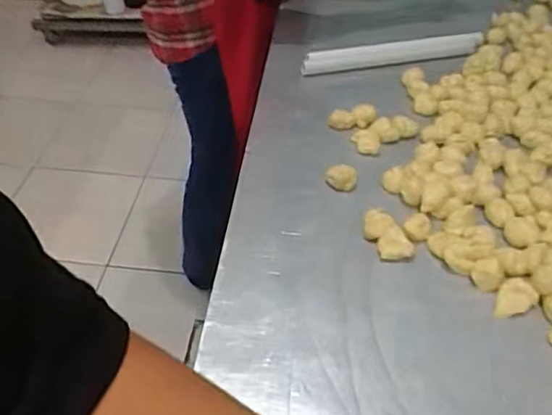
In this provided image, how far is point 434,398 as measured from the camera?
0.44 metres

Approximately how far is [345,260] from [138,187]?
1387 mm

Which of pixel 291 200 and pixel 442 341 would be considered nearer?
pixel 442 341

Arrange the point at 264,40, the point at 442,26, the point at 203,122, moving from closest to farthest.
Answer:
the point at 442,26 → the point at 264,40 → the point at 203,122

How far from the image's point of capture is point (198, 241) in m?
1.37

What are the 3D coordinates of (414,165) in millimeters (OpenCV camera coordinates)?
(156, -47, 621)

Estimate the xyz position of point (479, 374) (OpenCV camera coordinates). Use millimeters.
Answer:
(169, 138, 457)

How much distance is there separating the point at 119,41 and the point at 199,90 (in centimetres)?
146.3

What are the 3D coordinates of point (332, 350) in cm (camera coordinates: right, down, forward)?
(4.8, 12.1, 46.7)

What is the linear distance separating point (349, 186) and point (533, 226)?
0.624 ft

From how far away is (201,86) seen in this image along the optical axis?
1.06 meters

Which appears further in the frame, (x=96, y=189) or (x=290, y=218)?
(x=96, y=189)

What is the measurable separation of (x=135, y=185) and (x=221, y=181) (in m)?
0.67

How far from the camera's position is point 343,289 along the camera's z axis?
514 millimetres

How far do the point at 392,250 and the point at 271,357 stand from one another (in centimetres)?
16.6

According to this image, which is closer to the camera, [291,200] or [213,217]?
[291,200]

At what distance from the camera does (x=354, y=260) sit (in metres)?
0.54

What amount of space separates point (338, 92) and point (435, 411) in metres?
0.46

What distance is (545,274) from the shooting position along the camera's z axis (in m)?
0.51

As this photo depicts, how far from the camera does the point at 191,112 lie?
1.14m

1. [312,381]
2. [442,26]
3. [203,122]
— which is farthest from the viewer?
[203,122]

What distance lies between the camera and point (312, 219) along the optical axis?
1.899 ft

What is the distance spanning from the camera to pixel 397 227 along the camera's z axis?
55.7cm
